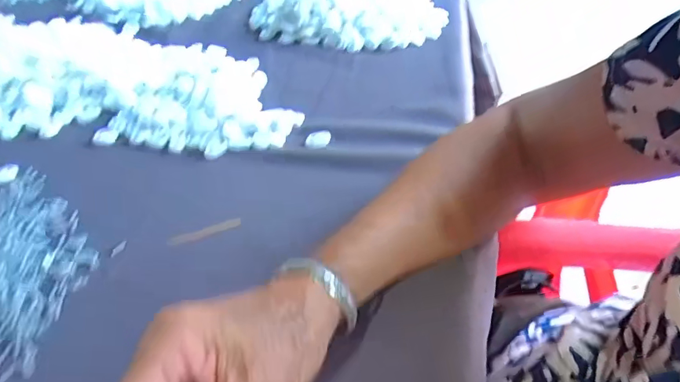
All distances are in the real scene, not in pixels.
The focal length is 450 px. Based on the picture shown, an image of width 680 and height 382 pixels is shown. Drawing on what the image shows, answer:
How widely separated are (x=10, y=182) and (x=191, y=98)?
179 mm

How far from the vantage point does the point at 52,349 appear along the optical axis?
0.29 meters

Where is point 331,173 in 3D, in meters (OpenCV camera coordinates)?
(-0.008, -0.016, 0.404)

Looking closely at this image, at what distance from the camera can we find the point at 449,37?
603mm

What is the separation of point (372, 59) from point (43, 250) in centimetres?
39.2

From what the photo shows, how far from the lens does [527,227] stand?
1.222ft

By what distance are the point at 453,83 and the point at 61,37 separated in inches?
18.80

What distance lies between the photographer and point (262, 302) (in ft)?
0.72

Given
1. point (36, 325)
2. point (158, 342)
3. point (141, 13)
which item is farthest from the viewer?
point (141, 13)

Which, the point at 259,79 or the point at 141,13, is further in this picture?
the point at 141,13

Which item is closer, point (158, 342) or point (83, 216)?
point (158, 342)

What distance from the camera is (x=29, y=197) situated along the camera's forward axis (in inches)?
15.65

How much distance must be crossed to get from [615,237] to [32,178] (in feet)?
1.66

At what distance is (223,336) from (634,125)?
0.24 meters

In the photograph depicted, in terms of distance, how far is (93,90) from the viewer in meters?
0.51

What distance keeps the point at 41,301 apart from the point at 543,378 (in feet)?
1.09

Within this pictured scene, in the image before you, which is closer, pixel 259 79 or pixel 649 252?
pixel 649 252

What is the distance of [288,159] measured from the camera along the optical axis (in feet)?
1.36

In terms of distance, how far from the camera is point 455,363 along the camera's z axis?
29.6cm

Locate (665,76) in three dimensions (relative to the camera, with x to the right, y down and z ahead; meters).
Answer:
(0.169, -0.060, 0.235)

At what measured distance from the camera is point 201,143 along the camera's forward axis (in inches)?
17.13

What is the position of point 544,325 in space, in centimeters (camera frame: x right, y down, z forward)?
(15.1, 10.0, 33.5)

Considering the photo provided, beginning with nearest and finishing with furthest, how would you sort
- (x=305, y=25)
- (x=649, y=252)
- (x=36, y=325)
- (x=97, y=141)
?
(x=36, y=325)
(x=649, y=252)
(x=97, y=141)
(x=305, y=25)
